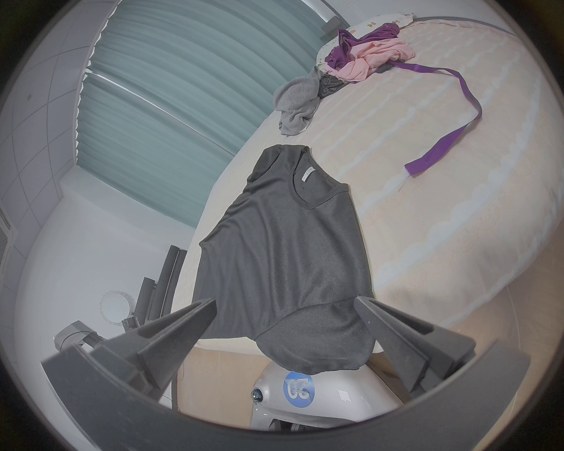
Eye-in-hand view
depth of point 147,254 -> Approx. 1866 mm.
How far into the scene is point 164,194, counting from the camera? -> Approx. 1969 mm.
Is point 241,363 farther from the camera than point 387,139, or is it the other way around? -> Point 241,363.
